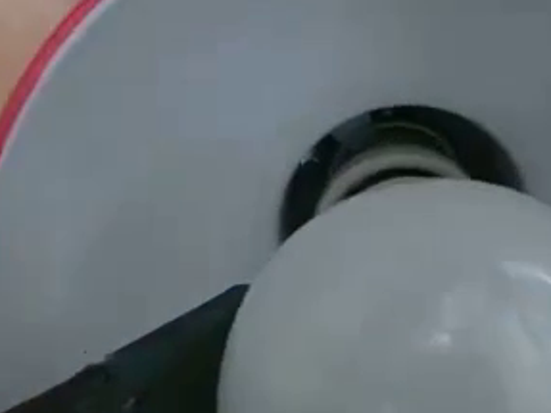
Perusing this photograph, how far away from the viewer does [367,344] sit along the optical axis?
0.07 metres

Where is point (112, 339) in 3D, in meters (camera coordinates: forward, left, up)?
(0.112, 0.028, -0.023)

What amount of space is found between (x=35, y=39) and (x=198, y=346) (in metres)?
0.09

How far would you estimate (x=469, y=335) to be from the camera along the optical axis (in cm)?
6.6

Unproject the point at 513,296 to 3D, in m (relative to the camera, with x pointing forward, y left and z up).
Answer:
(0.067, -0.027, -0.010)

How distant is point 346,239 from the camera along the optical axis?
76 millimetres

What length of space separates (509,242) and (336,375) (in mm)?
25

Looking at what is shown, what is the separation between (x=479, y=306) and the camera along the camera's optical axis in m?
0.07

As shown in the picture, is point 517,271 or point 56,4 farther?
point 56,4

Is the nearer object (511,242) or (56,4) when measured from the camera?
(511,242)

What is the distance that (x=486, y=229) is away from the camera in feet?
0.24

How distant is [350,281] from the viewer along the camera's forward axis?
0.237 ft

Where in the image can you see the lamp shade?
(135, 150)

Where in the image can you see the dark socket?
[402, 150]

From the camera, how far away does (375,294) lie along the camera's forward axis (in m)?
0.07

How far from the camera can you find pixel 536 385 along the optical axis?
6.4 centimetres

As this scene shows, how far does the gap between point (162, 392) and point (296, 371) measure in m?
0.01
